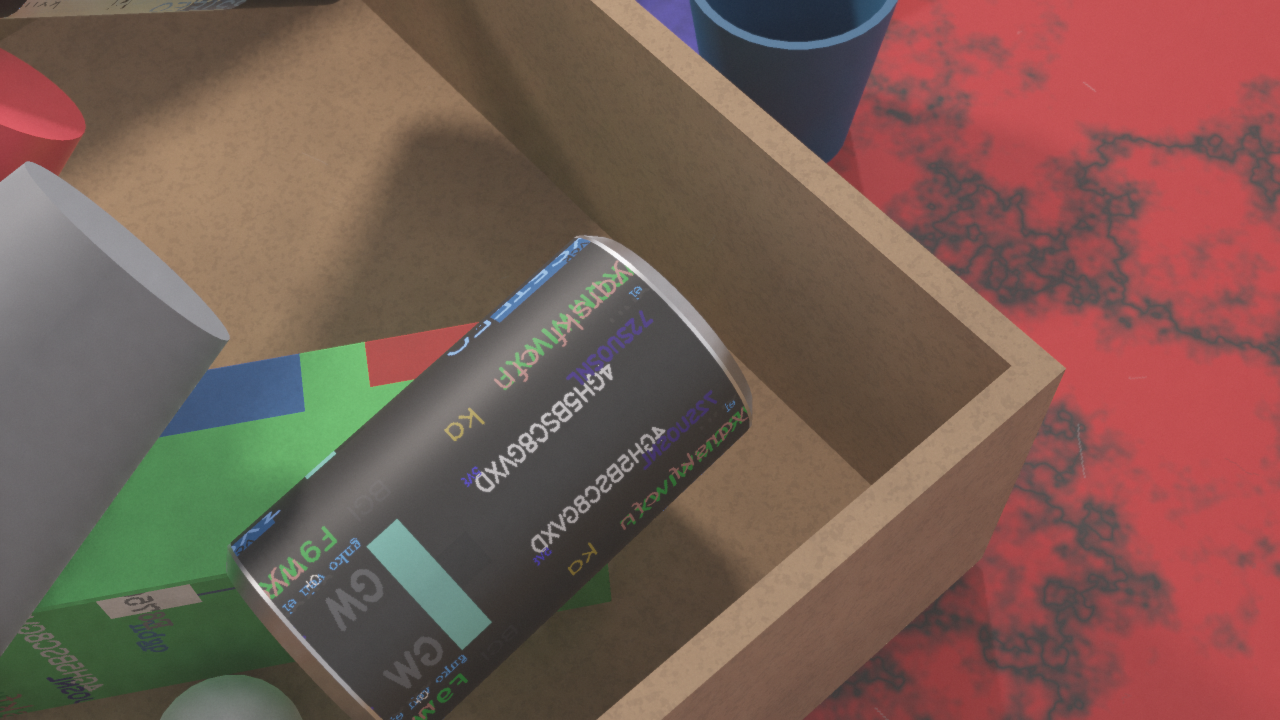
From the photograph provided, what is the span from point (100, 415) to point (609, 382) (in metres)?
0.11

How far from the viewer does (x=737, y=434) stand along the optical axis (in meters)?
0.39

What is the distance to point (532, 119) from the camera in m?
0.53

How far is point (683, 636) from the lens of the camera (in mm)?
470

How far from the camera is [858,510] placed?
36.2 cm

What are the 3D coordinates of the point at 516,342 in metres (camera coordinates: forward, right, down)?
(0.367, -0.029, -0.004)

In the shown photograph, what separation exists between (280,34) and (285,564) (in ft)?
0.98

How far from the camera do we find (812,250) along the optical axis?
1.400ft

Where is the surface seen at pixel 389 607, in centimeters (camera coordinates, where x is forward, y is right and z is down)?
(34.7, -5.6, 5.5)

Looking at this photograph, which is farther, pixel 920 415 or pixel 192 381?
pixel 920 415

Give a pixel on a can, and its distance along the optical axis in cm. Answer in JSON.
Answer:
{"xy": [493, 485], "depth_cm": 35.4}

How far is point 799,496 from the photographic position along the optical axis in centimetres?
49.2

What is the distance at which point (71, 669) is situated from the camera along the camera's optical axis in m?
0.44

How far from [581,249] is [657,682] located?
0.11m

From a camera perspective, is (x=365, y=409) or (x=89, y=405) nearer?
(x=89, y=405)

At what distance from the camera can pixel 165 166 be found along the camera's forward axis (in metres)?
0.56

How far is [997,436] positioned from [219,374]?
0.21 m

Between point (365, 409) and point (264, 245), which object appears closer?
point (365, 409)
